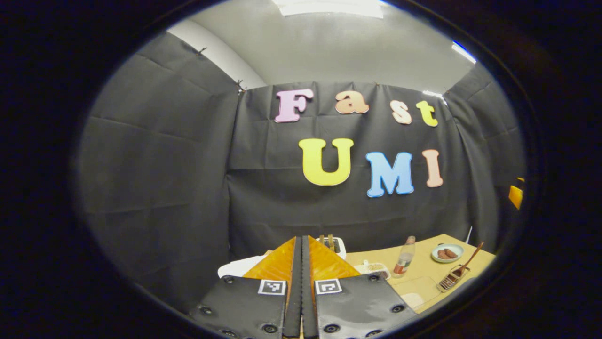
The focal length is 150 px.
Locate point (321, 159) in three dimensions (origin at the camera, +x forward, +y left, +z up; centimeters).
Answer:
(92.9, -12.7, 7.6)

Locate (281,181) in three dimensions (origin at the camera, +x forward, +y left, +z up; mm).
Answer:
(937, 120, -81)

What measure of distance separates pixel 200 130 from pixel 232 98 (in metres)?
0.52

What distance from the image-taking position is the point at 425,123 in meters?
0.86

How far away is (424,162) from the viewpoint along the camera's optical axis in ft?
2.69

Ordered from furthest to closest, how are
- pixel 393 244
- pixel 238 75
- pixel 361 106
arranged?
pixel 238 75 > pixel 361 106 > pixel 393 244

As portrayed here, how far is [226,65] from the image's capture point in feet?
5.08

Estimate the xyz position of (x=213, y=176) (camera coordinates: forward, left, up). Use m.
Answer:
(0.874, 0.581, -0.043)

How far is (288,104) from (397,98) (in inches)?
36.23

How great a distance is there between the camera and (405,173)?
842 mm

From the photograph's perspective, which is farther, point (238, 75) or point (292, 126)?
point (238, 75)

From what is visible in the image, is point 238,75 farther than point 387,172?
Yes

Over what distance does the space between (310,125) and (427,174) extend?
3.140 feet

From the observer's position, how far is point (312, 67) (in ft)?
7.04

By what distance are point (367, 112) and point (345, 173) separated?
1.823ft

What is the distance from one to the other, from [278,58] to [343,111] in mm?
2136

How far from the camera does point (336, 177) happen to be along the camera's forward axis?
34.98 inches

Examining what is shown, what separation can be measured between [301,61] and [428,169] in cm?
265.2

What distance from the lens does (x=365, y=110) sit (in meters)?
0.94

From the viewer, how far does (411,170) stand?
0.83 metres

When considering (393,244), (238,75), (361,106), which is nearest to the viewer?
(393,244)

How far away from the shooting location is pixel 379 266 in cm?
50.7

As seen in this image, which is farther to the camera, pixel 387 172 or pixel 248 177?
pixel 248 177
